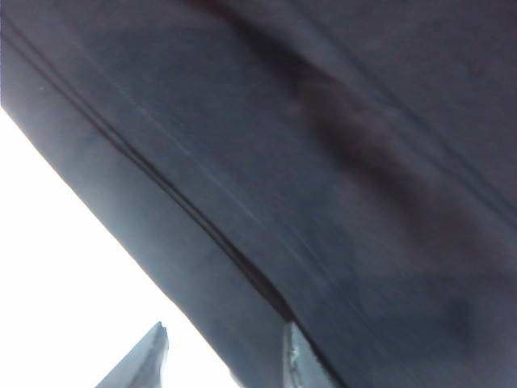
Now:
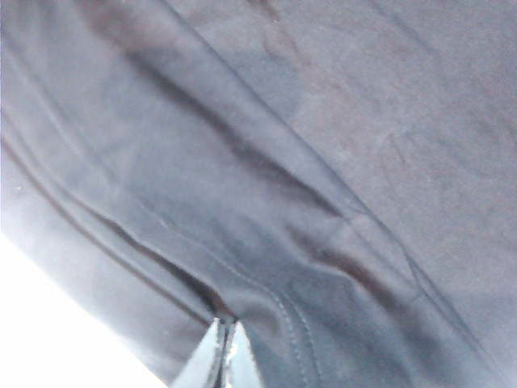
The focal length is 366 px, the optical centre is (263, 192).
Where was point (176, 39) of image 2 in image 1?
out of view
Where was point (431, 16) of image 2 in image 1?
out of view
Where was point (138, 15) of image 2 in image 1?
out of view
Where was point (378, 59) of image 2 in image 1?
out of view
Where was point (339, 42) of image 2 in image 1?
out of view
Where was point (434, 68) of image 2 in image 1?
out of view
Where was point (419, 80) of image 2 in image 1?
out of view
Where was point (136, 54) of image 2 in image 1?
out of view
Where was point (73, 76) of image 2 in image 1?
out of view
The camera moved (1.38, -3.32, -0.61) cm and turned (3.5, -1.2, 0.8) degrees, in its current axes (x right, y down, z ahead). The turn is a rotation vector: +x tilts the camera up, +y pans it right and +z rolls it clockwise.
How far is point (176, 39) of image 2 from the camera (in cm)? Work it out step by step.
Same point in image 1: out of view, so can't triangulate
Estimated depth ≈ 16.4 cm
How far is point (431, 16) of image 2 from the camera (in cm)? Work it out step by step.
Same point in image 1: out of view, so can't triangulate
Estimated depth ≈ 16.5 cm
